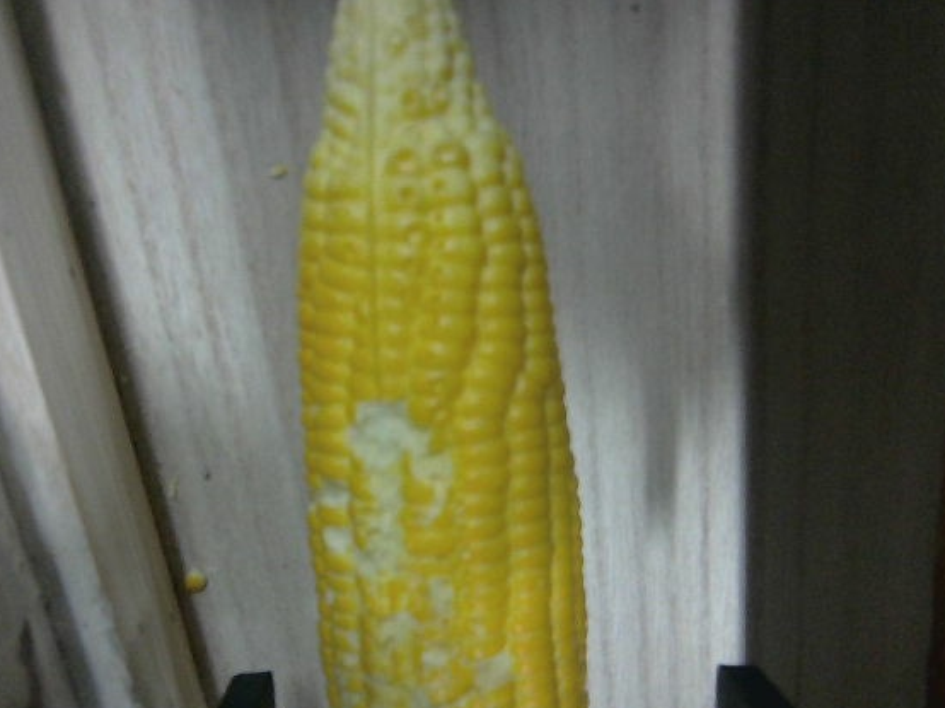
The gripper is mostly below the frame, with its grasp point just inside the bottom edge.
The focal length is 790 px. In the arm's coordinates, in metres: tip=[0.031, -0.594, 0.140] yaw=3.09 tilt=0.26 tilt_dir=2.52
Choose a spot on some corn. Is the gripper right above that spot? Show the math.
Corn: at (446, 517)
Spot straight below the gripper: (490, 692)
Gap right in the image: about -0.017 m
Gap up in the image: about 0.051 m
Image right, in the arm's axes = (cos(yaw), sin(yaw)) = (cos(3.09), sin(3.09)) = (-0.999, 0.052)
Image up, in the arm's axes = (-sin(yaw), cos(yaw)) = (-0.052, -0.999)
Move = gap right * image right + gap up * image up = -0.017 * (-0.999, 0.052) + 0.051 * (-0.052, -0.999) = (0.014, -0.052) m
Goal = tip + move = (0.031, -0.594) + (0.014, -0.052) = (0.045, -0.646) m
Distance to move = sqrt(0.014^2 + (-0.052)^2) = 0.054 m
Lined up (within 0.02 m)? 0.054 >= 0.02, so no
